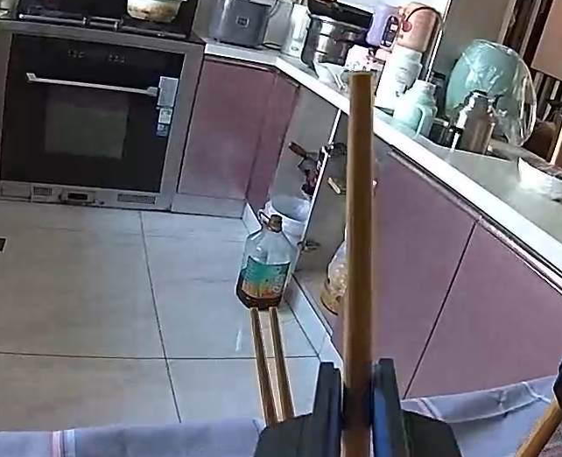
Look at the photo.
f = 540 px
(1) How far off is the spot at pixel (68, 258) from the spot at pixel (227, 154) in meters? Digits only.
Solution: 0.89
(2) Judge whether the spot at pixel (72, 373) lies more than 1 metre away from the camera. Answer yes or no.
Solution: Yes
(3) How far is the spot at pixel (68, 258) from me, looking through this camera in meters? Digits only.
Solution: 1.96
